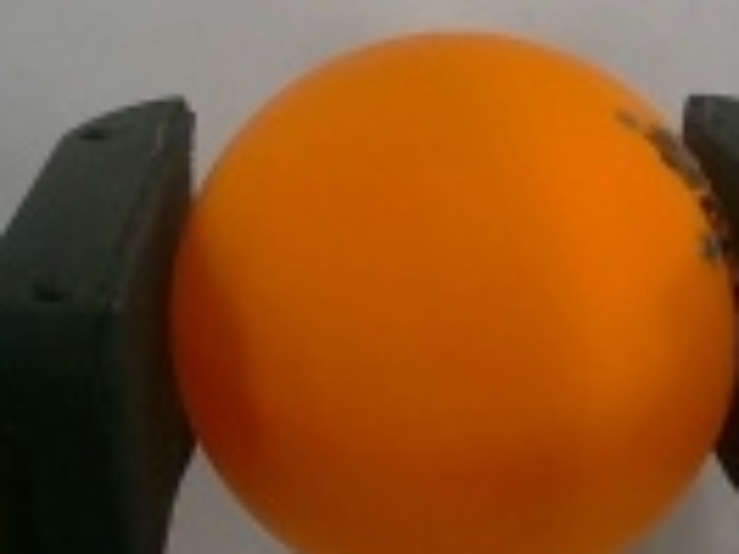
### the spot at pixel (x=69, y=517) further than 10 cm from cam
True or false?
False

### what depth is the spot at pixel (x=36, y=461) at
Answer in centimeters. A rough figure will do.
7 cm

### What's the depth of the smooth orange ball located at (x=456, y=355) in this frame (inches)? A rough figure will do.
3 in

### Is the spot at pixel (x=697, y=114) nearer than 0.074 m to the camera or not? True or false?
False

